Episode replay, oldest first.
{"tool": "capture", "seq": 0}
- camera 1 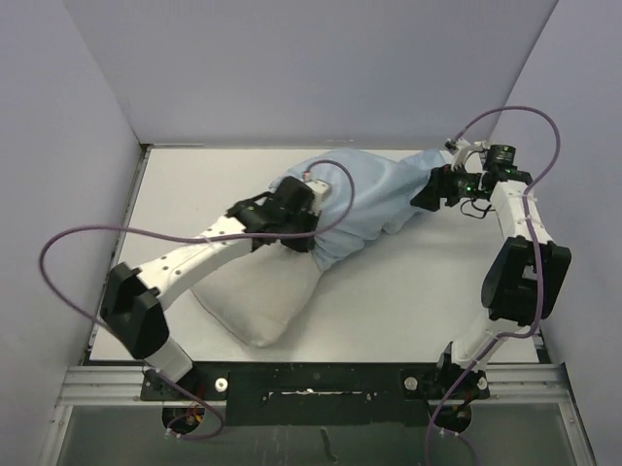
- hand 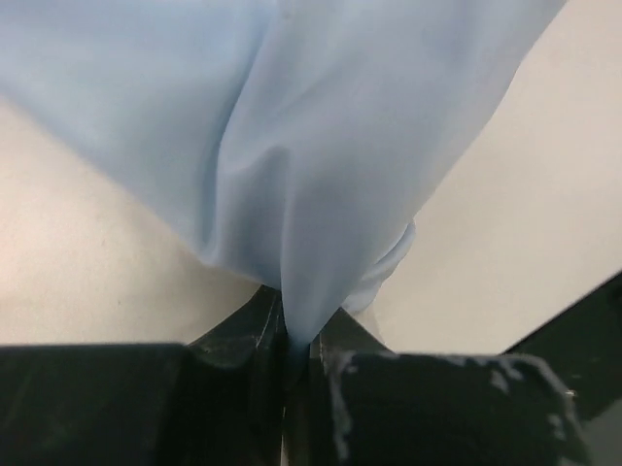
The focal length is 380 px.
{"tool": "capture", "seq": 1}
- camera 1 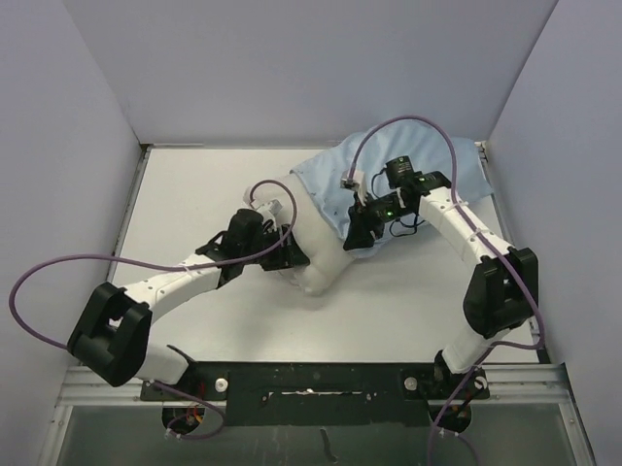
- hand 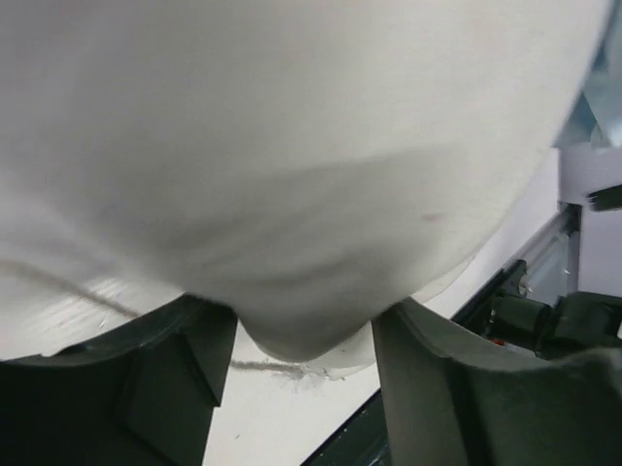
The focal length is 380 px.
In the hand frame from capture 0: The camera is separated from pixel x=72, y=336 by 0.290 m.
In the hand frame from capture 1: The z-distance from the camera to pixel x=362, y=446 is 0.366 m.
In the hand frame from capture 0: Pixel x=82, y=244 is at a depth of 0.277 m.
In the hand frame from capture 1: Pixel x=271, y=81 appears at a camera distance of 0.118 m.
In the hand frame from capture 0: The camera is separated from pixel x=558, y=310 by 0.367 m.
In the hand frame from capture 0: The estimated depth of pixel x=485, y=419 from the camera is 0.030 m.
